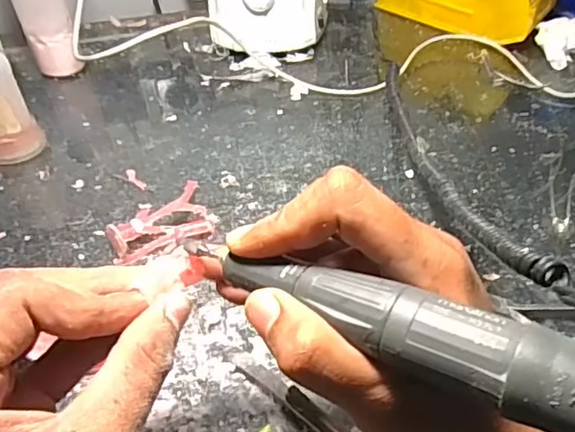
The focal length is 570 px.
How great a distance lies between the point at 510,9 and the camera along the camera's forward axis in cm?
53.2

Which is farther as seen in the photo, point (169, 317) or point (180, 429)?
point (180, 429)

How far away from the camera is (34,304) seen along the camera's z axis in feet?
0.63

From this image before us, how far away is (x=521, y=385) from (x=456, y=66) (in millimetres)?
454

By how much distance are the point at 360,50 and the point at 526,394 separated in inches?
18.46

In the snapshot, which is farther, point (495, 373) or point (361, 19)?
point (361, 19)

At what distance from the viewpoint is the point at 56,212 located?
1.347 ft

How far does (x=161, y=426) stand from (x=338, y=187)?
17.6 centimetres

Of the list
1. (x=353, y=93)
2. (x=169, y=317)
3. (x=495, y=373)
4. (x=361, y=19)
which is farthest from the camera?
(x=361, y=19)

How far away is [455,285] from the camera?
0.609ft

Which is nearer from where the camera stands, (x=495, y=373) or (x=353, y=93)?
(x=495, y=373)

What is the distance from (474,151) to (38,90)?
1.202ft

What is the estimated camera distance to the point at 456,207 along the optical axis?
299 mm

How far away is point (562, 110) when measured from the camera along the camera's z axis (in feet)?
1.60

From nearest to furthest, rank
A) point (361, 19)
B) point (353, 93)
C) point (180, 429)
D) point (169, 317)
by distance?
1. point (169, 317)
2. point (180, 429)
3. point (353, 93)
4. point (361, 19)

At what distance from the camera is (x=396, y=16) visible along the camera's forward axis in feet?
2.02

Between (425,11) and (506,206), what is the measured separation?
0.29 metres

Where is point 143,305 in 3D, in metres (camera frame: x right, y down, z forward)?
(-0.050, 0.033, 0.215)

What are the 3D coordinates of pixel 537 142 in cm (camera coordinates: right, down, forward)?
(20.9, -6.2, 45.0)

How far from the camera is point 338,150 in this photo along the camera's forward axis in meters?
0.45

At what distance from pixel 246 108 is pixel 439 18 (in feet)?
0.80

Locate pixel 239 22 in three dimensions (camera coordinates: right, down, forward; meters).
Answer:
(-0.040, -0.174, 0.533)

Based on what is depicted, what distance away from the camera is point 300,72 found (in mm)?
536
